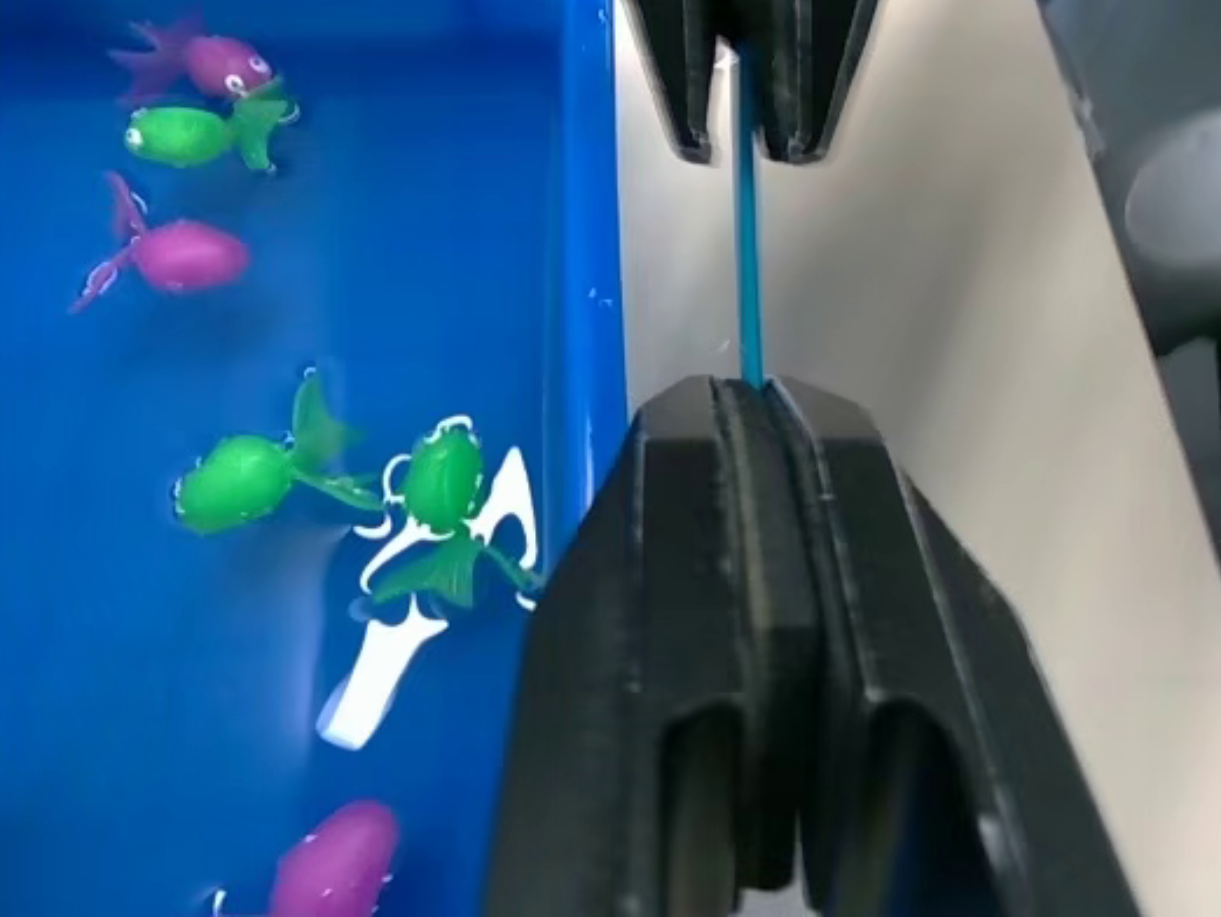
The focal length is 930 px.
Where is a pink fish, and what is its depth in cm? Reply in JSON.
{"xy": [225, 69], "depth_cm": 22.7}
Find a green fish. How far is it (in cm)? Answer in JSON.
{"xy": [251, 471], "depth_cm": 18.7}
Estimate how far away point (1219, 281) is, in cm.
34.1
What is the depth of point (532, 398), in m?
0.211
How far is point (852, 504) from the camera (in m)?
0.067
